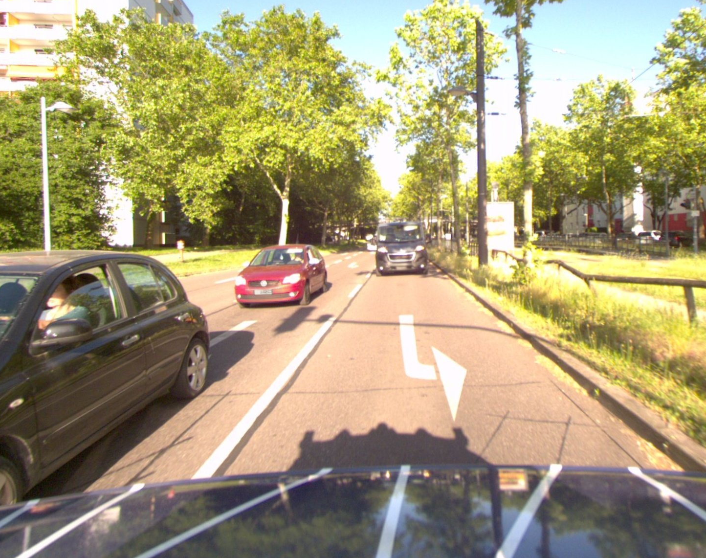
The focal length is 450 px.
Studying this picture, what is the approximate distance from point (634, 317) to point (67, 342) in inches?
273

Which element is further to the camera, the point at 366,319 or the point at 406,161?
the point at 406,161

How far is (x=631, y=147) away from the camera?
29231 mm

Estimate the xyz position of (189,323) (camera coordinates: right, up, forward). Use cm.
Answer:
(-160, -43, 479)

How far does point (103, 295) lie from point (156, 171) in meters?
31.2

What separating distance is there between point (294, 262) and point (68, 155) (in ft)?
76.2

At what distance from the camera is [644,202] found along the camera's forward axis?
61127 millimetres

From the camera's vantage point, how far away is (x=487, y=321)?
8.31 meters

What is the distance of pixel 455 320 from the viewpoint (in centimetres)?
858

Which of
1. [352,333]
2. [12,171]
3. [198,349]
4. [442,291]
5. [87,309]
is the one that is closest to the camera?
[87,309]

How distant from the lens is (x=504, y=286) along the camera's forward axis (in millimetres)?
11488

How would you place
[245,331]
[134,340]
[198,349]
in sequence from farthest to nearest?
1. [245,331]
2. [198,349]
3. [134,340]

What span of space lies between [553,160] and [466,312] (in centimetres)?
3486

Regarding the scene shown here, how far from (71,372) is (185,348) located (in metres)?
1.57

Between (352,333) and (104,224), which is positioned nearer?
(352,333)

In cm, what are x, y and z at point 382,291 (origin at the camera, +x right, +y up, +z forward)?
(98, -36, 1346)

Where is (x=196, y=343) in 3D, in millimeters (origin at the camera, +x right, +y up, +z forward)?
(-1519, -626, 4775)

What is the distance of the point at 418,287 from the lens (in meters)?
14.1

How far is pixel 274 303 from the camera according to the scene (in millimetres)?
10175

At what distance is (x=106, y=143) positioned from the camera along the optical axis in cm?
3218

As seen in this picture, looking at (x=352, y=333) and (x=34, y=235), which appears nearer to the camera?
(x=352, y=333)

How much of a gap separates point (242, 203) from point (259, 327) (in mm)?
49053

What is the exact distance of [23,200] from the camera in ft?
86.0
